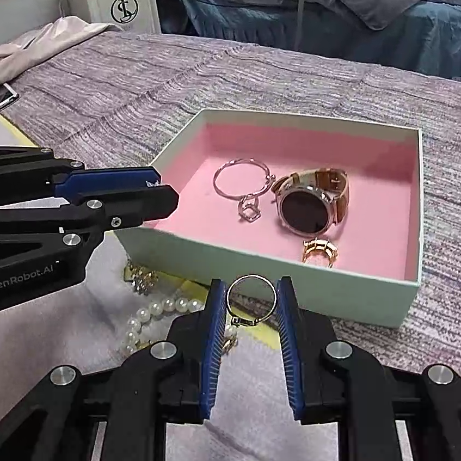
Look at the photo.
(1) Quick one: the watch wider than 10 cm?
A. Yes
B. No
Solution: B
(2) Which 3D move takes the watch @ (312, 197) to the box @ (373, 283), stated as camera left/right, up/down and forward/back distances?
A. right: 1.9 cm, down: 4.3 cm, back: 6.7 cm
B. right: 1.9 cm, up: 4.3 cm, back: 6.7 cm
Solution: A
